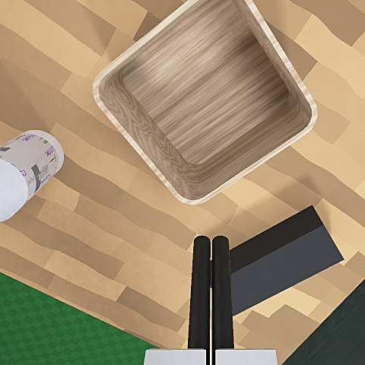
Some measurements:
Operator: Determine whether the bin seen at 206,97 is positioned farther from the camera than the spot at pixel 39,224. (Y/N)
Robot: N
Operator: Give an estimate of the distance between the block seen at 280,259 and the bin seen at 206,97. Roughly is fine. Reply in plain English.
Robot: It's about 172 mm.
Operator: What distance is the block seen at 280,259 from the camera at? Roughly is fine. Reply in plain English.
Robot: About 373 mm.
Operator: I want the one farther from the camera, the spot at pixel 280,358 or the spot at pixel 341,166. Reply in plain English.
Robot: The more distant is the spot at pixel 280,358.
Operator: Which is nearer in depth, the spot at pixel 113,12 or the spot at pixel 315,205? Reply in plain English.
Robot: Going with the spot at pixel 113,12.
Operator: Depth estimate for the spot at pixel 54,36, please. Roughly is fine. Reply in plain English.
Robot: I'd estimate 350 mm.
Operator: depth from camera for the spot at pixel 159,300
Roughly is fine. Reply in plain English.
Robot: Maybe 454 mm.
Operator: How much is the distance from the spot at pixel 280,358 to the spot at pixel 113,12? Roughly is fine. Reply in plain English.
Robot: About 435 mm.
